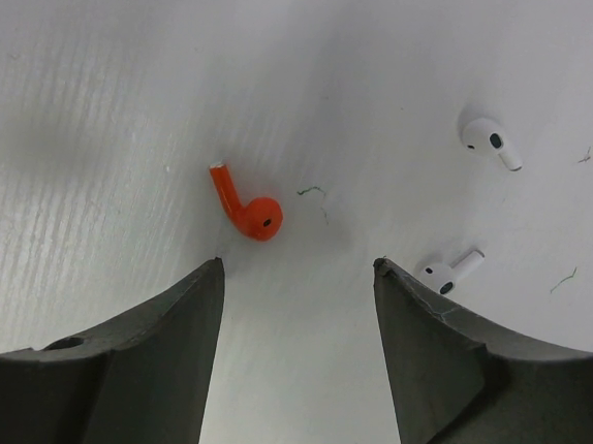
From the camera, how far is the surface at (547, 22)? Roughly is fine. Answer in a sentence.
I'd estimate 152 mm.

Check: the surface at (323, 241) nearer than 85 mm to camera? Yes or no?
no

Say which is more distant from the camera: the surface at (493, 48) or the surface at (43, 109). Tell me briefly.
The surface at (493, 48), by depth.

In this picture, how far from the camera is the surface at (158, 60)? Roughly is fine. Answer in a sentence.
Its depth is about 129 mm.

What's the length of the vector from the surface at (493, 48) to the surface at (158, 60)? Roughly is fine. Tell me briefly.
Roughly 122 mm in a straight line.

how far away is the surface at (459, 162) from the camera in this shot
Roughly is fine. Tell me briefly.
Close to 161 mm.

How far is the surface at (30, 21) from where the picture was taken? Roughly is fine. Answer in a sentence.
I'd estimate 119 mm.

